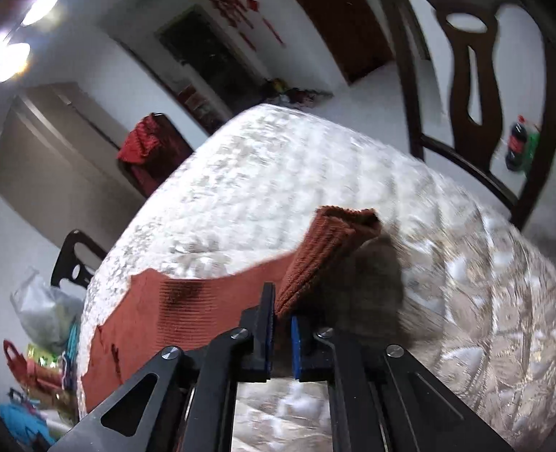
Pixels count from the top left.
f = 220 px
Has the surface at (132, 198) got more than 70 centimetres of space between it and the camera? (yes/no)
Yes.
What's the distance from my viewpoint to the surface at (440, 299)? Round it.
It's roughly 9 centimetres from the lens.
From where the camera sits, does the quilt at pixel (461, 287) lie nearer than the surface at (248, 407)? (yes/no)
Yes.
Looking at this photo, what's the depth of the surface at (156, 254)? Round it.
Close to 32 centimetres.
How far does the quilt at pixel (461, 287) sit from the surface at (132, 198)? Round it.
Roughly 126 centimetres.
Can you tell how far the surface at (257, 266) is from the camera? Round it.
Around 18 centimetres.
